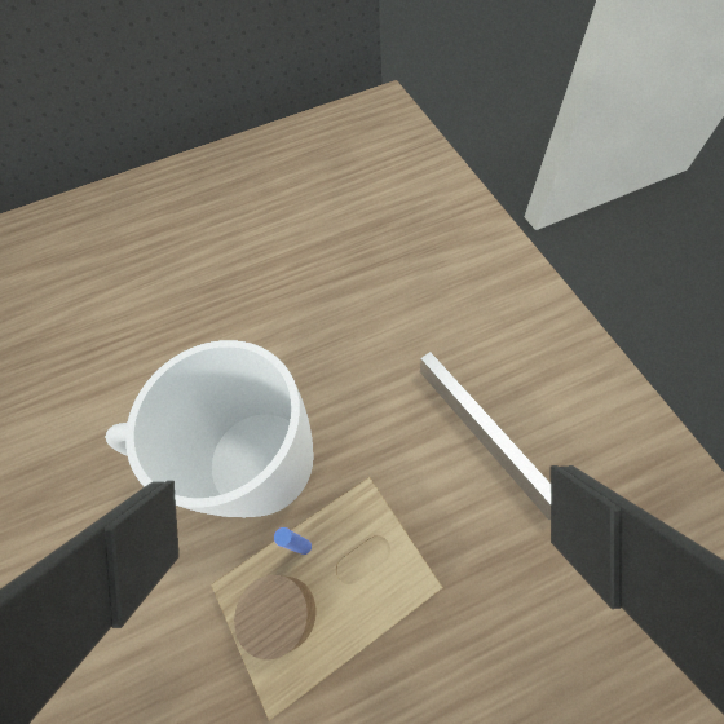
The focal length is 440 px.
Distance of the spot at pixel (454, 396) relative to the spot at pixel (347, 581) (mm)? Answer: 131
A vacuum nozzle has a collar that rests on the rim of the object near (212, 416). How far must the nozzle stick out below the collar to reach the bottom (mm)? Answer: 85
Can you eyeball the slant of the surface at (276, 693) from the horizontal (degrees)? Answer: 0
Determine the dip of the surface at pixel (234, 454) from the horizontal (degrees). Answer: 0
